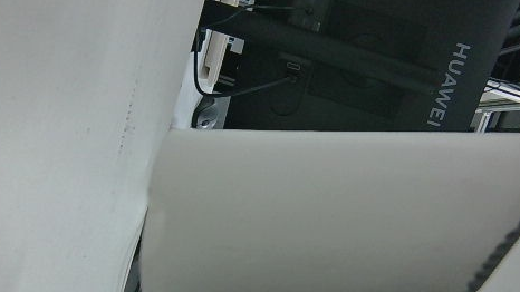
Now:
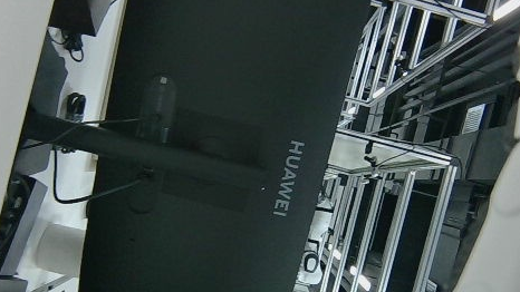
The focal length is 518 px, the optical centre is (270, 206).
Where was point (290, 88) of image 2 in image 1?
out of view
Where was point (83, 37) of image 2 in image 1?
out of view
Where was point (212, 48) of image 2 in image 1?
out of view
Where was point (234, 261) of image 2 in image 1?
hidden
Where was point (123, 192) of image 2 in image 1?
[265, 91]
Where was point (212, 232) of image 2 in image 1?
hidden
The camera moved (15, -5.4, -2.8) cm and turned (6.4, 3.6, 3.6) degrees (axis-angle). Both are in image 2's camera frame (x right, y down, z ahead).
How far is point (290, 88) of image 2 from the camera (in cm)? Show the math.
In image 1: out of view, so can't triangulate
Estimated depth ≈ 68.8 cm
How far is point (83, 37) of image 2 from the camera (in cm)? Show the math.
In image 1: out of view, so can't triangulate
Estimated depth ≈ 79.6 cm
